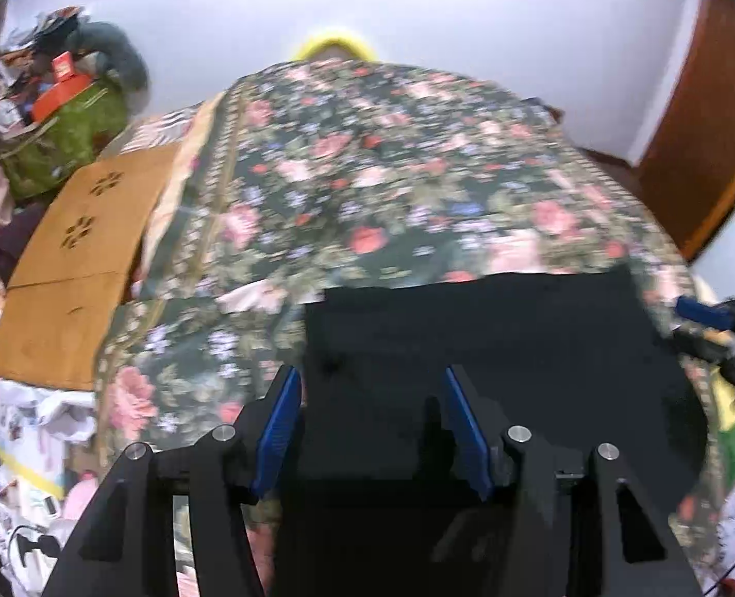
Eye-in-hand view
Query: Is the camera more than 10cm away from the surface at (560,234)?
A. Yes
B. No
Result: A. Yes
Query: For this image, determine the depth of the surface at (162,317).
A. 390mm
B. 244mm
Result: B. 244mm
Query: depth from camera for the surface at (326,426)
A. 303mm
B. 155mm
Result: B. 155mm
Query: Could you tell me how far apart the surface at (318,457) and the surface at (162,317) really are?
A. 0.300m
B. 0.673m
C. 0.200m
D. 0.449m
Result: C. 0.200m
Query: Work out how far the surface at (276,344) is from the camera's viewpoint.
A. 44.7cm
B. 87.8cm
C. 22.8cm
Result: C. 22.8cm
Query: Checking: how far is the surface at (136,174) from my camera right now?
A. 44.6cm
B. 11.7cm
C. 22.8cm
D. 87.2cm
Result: A. 44.6cm
